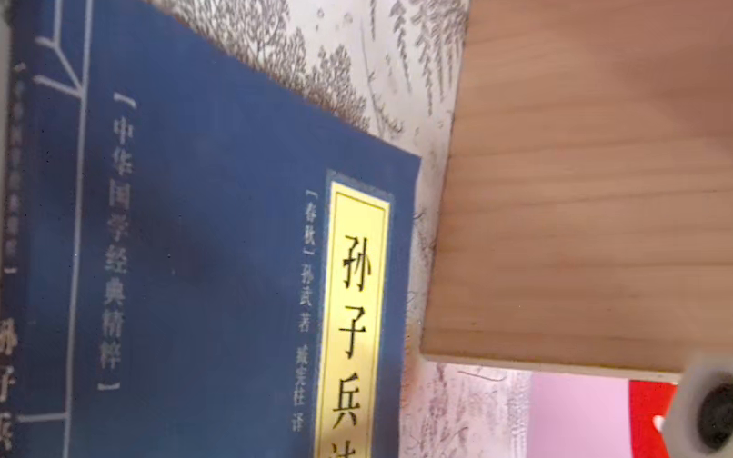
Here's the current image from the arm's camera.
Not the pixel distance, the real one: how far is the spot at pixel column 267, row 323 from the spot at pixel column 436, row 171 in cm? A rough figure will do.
19 cm.
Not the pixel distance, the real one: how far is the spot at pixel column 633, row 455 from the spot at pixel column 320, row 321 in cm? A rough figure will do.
56 cm.
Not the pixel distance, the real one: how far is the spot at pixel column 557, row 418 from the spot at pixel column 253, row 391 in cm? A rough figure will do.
58 cm.
